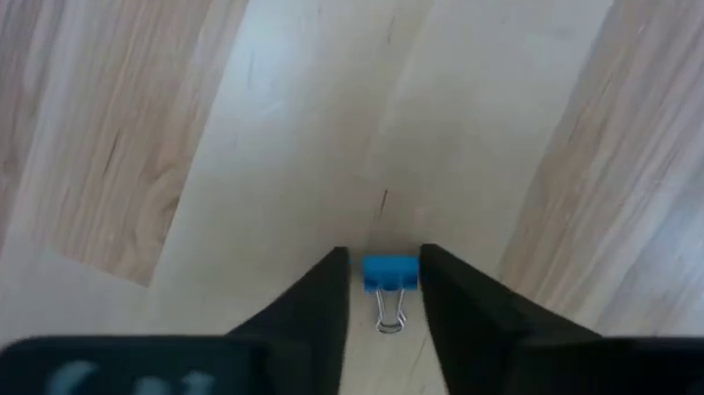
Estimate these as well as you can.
Q1. Please report the distance between the lens and the small blue binder clip at pixel (390,271). No need to be exact. Use a full sentence.
A1. The small blue binder clip at pixel (390,271) appears at a camera distance of 96 mm.

Q2. Compute the depth of point (130,47) in camera coordinates. No need to be exact. Use a full sentence.
A2. The depth of point (130,47) is 92 mm.

Q3. I'm checking: point (274,46) further than 200 mm from the camera?
A3. No.

Q4. Distance of the small blue binder clip at pixel (390,271) relative to point (130,47)? No need to be exact. Use a full sentence.
A4. The distance separating point (130,47) and the small blue binder clip at pixel (390,271) is roughly 85 mm.

Q5. Find the real distance, not the image one, between point (274,46) and point (231,15). No need to be exact. Tell me briefly.
A5. Straight-line distance, point (274,46) to point (231,15): 12 mm.

Q6. Using depth, how far is point (223,273) from point (569,220)? No need to be exact. Use a full sentence.
A6. The Euclidean distance from point (223,273) to point (569,220) measures 94 mm.

